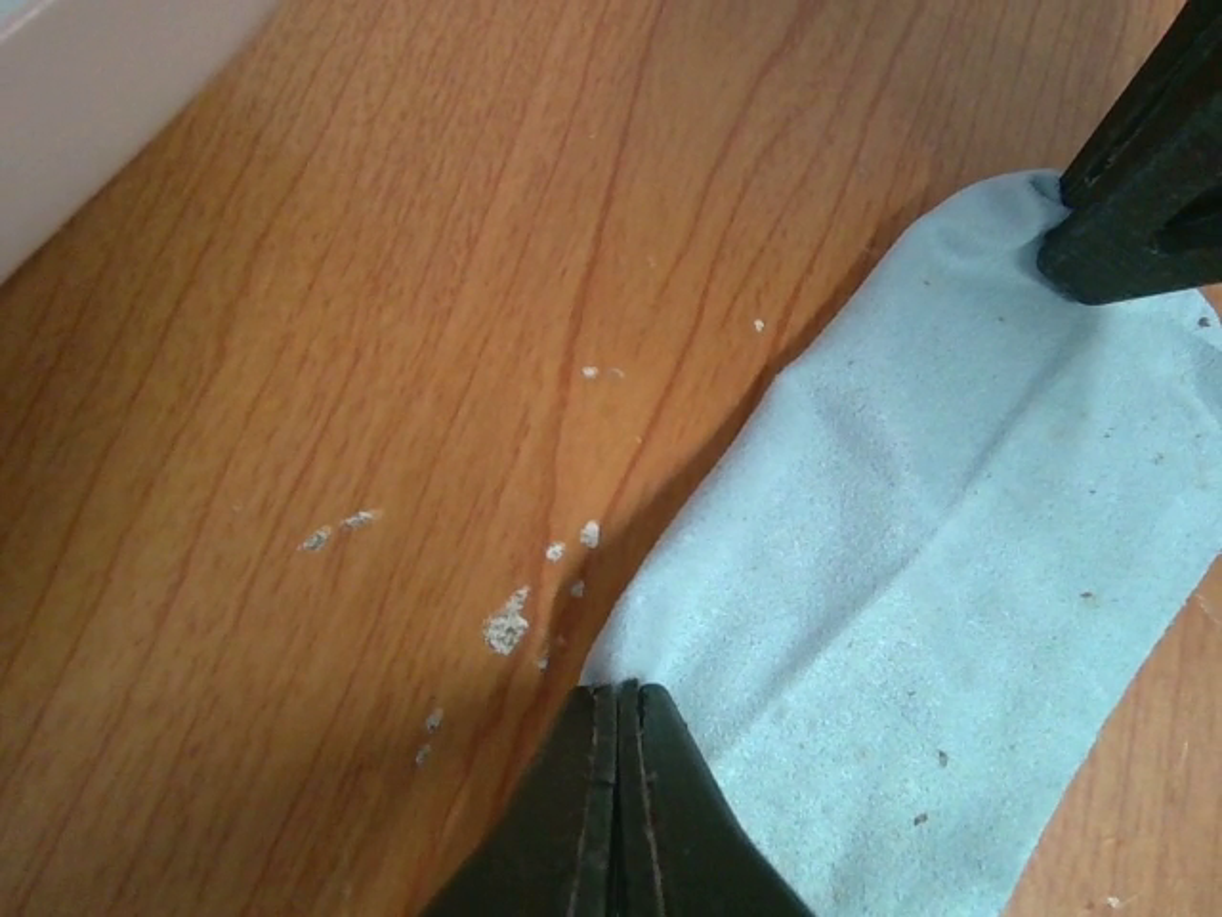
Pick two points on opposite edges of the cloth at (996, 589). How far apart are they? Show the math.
True size ≈ 7.1 cm
Opposite edges: (755, 416), (1127, 683)
Size in pixels = √((1127 - 755)² + (683 - 416)²) = 458 px
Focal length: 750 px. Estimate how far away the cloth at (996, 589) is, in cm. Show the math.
Depth = focal length · true size / size in pixels = 750 · 7.1 / 458 = 11.6 cm
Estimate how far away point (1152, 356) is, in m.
0.130
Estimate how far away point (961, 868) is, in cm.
10.2
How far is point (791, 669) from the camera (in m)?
0.104
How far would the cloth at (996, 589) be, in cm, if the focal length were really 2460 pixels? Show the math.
Depth = focal length · true size / size in pixels = 2460 · 7.1 / 458 = 38.1 cm
